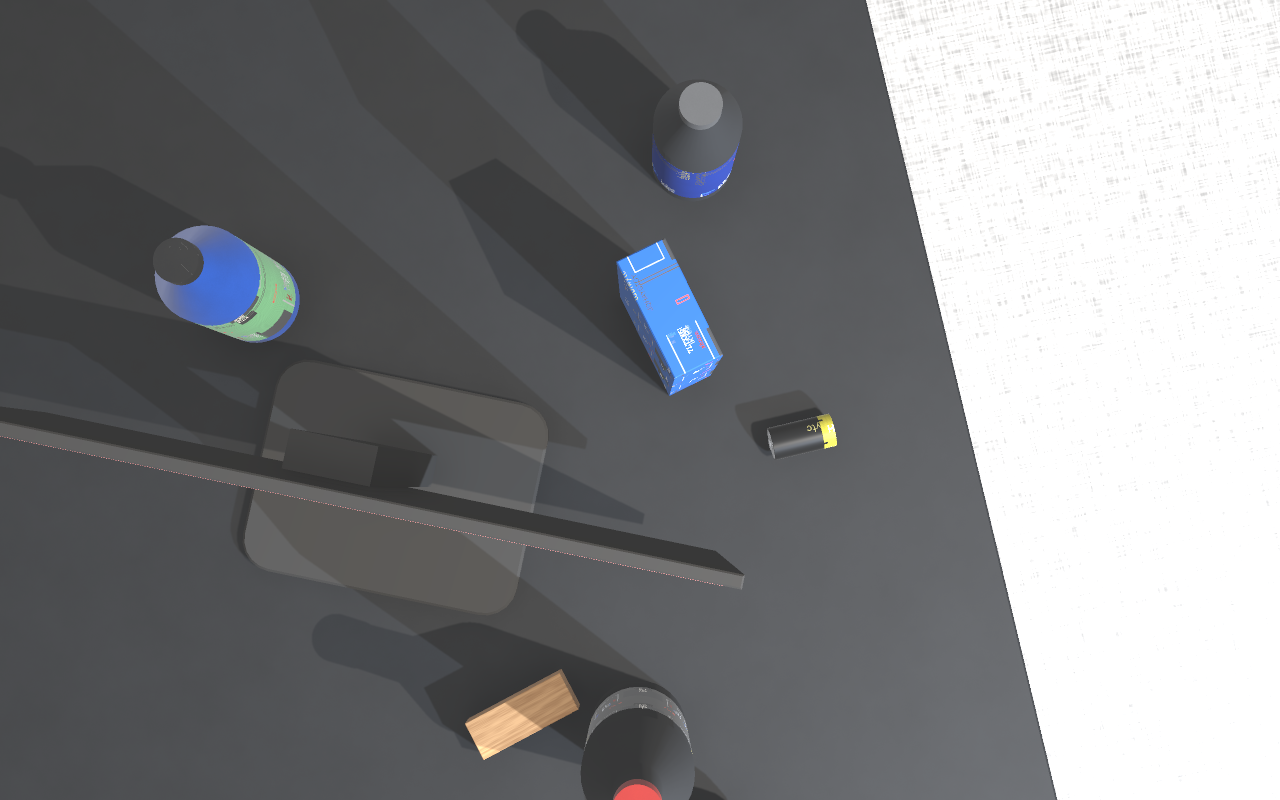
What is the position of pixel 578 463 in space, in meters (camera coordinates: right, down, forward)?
(-0.049, 0.050, 1.203)

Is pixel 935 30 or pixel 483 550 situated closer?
pixel 483 550

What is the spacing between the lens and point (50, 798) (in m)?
1.188

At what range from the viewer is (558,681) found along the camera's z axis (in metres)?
1.165

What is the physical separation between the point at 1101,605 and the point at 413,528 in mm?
986

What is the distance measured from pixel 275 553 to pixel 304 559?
0.076 feet

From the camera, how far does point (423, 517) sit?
805 mm

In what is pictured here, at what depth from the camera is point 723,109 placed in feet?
3.481

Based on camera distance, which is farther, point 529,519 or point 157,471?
point 157,471

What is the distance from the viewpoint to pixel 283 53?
122.2cm

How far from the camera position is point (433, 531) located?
3.904ft

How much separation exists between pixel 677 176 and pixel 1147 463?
3.123ft

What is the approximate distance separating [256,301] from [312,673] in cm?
30.5

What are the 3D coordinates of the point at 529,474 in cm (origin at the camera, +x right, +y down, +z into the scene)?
(-8.7, 5.9, 119.2)

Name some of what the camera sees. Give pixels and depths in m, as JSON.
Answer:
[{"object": "battery", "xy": [801, 436], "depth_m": 1.178}, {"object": "monitor", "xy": [379, 480], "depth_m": 0.952}]

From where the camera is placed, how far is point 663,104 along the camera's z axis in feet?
3.547

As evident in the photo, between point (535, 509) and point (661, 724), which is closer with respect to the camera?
point (661, 724)

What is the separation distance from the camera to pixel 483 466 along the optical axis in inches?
46.96
